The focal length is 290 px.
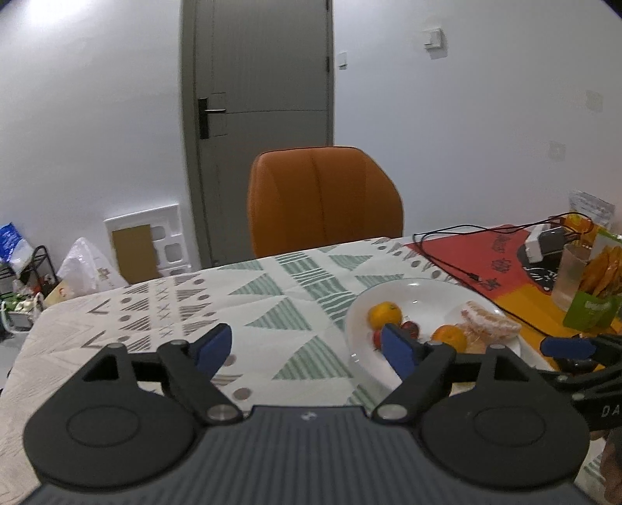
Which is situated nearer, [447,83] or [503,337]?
[503,337]

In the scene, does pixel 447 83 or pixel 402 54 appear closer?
pixel 447 83

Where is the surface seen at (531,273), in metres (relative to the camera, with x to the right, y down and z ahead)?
(0.450, 0.028, 0.455)

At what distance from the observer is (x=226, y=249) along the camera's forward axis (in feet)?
5.624

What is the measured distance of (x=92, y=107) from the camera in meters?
1.051

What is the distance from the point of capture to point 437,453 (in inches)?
1.71

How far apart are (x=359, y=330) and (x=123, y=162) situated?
154.3 centimetres

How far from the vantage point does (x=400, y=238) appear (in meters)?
0.597

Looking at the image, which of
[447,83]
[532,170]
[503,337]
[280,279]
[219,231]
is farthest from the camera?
[219,231]

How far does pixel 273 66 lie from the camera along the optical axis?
1355 mm

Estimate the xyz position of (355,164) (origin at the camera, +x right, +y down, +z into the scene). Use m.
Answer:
(0.142, -0.283, 0.814)

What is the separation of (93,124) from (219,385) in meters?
1.592

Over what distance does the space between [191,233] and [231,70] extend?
956mm

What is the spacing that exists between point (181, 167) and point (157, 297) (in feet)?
4.116

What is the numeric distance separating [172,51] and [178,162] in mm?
648

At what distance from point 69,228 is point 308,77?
165.8 centimetres

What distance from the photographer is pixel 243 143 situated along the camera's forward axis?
1495mm

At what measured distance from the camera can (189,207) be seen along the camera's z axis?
1.524m

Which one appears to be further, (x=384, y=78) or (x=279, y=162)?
(x=384, y=78)

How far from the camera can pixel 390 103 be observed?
114.0 cm

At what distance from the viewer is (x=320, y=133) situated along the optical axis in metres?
1.638

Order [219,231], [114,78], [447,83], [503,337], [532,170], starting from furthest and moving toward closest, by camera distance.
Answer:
1. [219,231]
2. [114,78]
3. [447,83]
4. [532,170]
5. [503,337]

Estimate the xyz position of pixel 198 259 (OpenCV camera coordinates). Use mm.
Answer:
(-658, -4, 1651)
